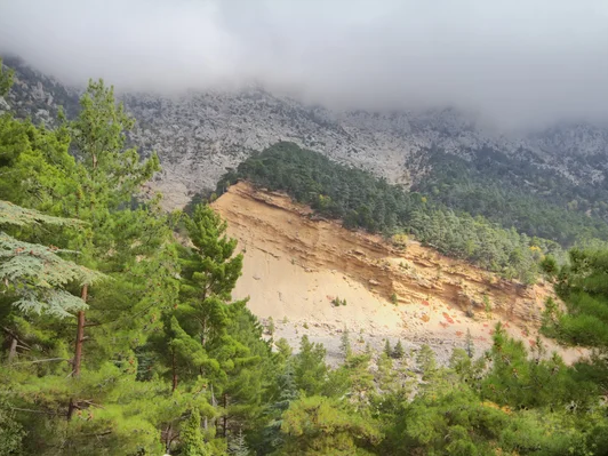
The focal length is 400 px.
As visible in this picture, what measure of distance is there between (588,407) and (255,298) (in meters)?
50.1

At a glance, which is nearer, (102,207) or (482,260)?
(102,207)

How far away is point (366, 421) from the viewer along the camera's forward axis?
512 inches

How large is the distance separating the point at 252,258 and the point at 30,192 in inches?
1977

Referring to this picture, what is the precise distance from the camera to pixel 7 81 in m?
8.10

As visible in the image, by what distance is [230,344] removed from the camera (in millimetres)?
12451

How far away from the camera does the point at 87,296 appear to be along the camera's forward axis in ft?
27.0

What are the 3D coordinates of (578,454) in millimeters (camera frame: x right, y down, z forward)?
(3687, 3036, 5403)

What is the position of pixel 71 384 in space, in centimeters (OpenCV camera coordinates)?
(-429, 289, 745)

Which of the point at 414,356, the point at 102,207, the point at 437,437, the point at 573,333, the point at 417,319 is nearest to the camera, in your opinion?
the point at 573,333

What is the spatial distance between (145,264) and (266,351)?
590 inches

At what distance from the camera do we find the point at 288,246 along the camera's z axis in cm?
5941

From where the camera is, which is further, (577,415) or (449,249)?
(449,249)

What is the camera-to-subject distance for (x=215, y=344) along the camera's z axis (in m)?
12.5

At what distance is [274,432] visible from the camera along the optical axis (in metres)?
14.9

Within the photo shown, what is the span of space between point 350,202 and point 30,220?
57529 millimetres

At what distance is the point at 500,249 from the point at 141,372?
54401 millimetres

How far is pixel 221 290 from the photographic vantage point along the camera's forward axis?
12804 millimetres

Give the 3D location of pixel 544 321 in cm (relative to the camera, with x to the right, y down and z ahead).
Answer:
(322, 126, 540)

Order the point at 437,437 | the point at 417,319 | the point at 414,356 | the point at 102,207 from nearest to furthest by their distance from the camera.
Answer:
the point at 102,207
the point at 437,437
the point at 414,356
the point at 417,319

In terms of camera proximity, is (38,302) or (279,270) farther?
(279,270)

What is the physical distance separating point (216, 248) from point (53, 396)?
20.3ft

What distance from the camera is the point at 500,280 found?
55575mm
